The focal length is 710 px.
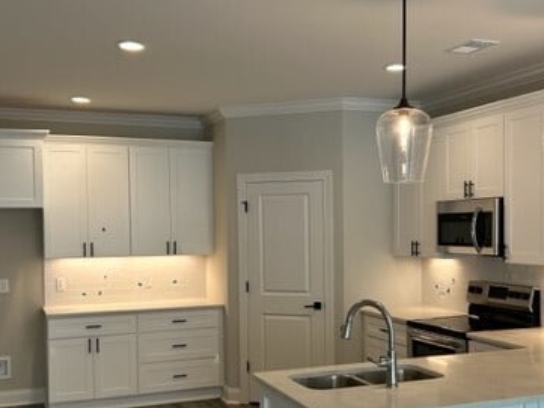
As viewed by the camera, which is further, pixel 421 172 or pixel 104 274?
pixel 104 274

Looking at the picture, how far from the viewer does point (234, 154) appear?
6128 millimetres

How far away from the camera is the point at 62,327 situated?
5927mm

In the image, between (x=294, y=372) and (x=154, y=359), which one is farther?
(x=154, y=359)

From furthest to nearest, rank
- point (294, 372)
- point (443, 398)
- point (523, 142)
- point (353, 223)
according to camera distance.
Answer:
point (353, 223) > point (523, 142) > point (294, 372) > point (443, 398)

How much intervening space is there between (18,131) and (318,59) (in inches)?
111

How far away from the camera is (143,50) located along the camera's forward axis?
4.26m

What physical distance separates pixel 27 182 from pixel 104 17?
9.10ft

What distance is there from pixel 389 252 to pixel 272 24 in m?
2.74

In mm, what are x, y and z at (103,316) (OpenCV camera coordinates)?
(-1424, 959, 6024)

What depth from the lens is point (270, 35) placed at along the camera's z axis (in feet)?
12.9

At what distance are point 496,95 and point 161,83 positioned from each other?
2.44 m

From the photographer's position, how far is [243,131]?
6122 millimetres

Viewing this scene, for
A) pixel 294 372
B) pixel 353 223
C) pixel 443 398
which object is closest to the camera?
pixel 443 398

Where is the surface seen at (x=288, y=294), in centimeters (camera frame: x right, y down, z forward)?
(14, 77, 598)

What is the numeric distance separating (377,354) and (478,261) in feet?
3.58

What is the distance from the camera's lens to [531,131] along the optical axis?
4.30 m

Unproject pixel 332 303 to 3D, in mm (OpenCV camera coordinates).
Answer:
(501, 825, 5813)

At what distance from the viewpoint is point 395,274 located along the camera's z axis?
5925 mm

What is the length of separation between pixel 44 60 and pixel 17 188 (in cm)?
176

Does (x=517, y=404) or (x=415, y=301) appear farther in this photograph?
(x=415, y=301)

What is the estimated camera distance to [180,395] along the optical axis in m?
6.32

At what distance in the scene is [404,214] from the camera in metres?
5.75
